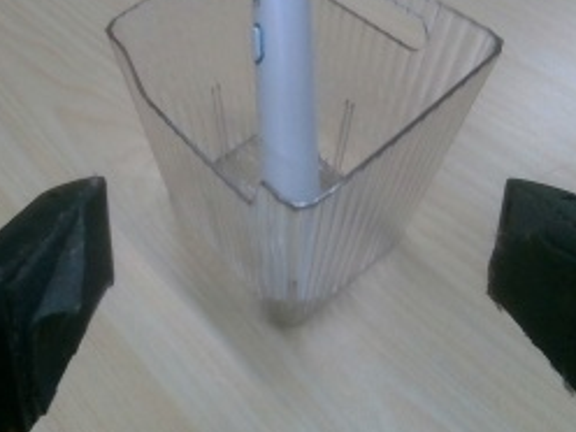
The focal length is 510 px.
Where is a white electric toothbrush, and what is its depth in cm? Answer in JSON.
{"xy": [282, 1], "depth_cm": 19.2}
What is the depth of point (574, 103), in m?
0.300
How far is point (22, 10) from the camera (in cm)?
36.5
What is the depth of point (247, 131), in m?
0.273
